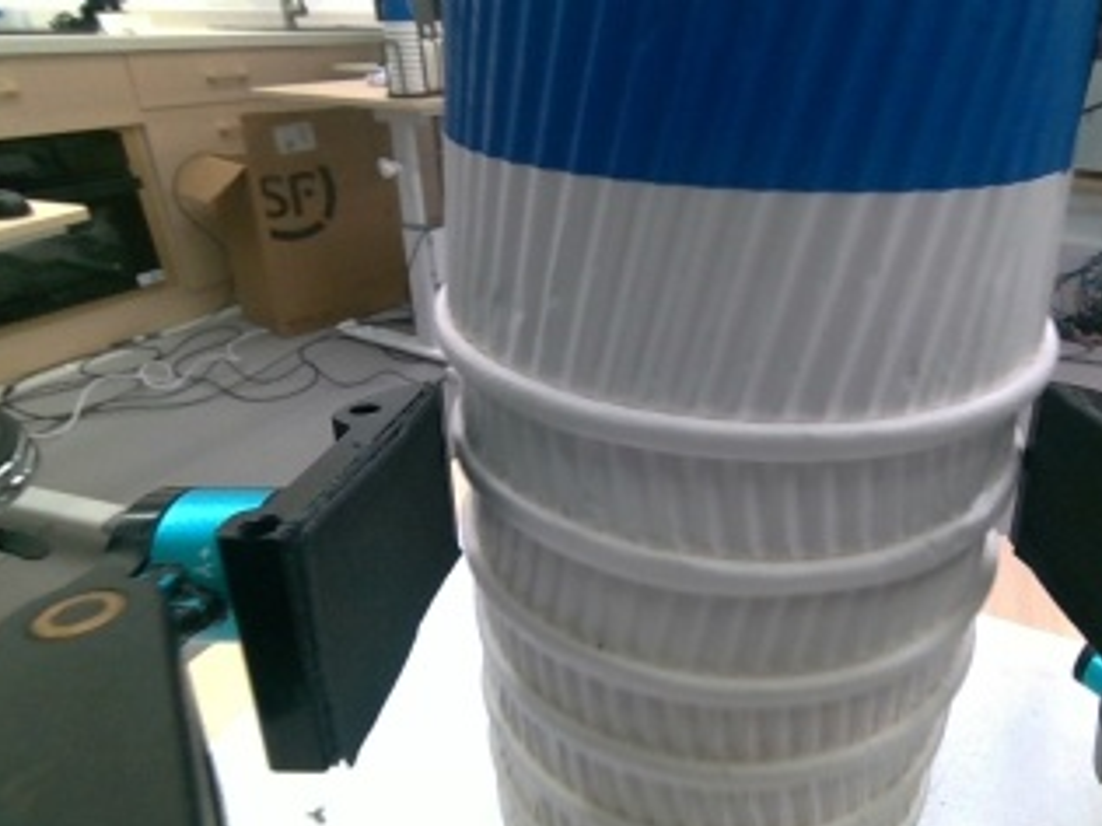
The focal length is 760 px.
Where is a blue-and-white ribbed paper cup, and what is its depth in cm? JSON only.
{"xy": [757, 180], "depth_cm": 5.4}
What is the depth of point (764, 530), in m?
0.07
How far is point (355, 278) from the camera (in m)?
2.42
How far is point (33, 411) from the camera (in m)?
1.90
